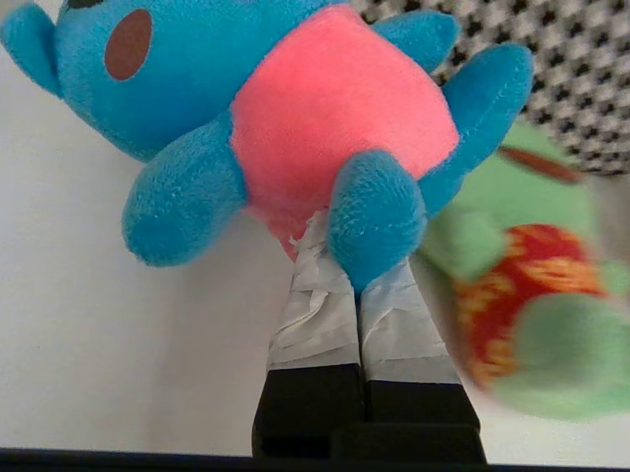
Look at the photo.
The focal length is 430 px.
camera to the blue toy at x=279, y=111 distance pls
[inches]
Depth: 5.0 in.
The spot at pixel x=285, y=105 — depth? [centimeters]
It's roughly 12.7 cm from the lens.
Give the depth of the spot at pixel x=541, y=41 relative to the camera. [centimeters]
28.5 cm from the camera.
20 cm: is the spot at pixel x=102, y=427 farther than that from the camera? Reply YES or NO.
NO
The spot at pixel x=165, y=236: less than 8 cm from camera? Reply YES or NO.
NO
